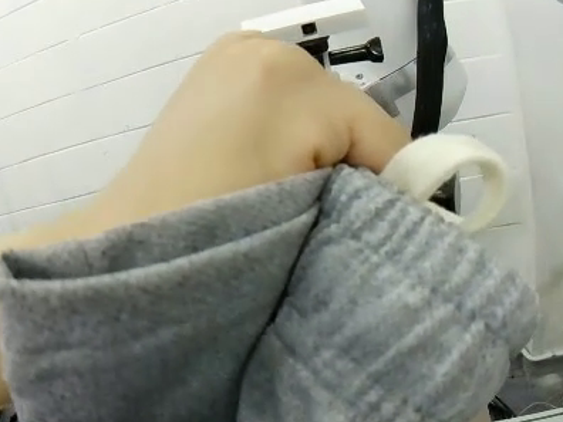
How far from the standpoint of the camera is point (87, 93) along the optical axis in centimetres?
172.5

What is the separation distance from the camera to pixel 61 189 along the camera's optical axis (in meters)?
1.846

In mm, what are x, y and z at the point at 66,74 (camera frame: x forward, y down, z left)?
(1708, -507, 768)

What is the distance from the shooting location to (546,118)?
5.018 ft

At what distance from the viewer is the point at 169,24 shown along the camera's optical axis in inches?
64.44

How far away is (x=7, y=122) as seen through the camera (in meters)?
1.782

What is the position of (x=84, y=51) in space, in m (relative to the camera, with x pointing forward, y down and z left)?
(1.680, -0.578, 0.687)

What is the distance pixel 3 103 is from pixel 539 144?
6.373 feet

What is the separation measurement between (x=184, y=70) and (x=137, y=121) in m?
0.248

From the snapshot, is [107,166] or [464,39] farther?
[107,166]

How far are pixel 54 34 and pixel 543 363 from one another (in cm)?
223.6

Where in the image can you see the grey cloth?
(353, 330)

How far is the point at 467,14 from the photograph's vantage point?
58.17 inches

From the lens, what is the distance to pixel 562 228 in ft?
5.341

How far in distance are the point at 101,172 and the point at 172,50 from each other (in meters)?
0.521

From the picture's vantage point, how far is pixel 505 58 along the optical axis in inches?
58.98
